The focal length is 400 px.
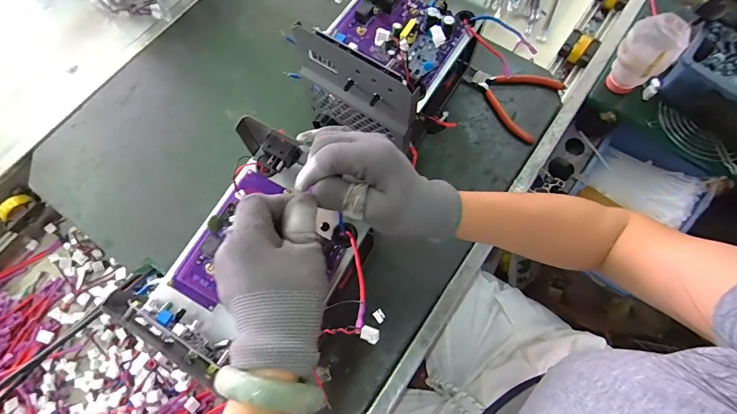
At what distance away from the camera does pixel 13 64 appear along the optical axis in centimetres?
64.5

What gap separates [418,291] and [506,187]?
191mm

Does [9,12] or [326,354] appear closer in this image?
[326,354]

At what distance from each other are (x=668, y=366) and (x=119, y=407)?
59.4 cm

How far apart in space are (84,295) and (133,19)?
1.467 feet

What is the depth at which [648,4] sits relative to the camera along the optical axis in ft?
2.084

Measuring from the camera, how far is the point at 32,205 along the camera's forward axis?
59.5 centimetres

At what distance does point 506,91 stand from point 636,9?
293 mm

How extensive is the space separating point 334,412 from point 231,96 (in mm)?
465

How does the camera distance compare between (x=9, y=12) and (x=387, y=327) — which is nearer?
(x=387, y=327)

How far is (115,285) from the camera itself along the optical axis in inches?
23.24

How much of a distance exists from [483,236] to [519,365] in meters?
0.245

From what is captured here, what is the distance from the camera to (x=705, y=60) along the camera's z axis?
1.795 feet

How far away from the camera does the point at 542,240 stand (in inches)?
14.95

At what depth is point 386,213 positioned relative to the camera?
0.312 meters

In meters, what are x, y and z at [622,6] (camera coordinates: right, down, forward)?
(0.448, -0.355, 0.688)

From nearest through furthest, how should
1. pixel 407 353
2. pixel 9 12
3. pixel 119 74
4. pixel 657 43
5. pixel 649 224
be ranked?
pixel 649 224 → pixel 407 353 → pixel 657 43 → pixel 119 74 → pixel 9 12

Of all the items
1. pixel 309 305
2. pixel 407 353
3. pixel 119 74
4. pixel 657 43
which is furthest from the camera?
pixel 119 74

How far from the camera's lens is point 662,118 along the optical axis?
1.884 feet

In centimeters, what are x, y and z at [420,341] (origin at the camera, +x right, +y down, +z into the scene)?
(6.5, 16.5, 48.9)

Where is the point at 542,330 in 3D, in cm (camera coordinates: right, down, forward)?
(25.5, 18.0, 58.1)

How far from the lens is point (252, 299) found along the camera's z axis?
0.831ft

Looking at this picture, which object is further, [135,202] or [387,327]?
[135,202]
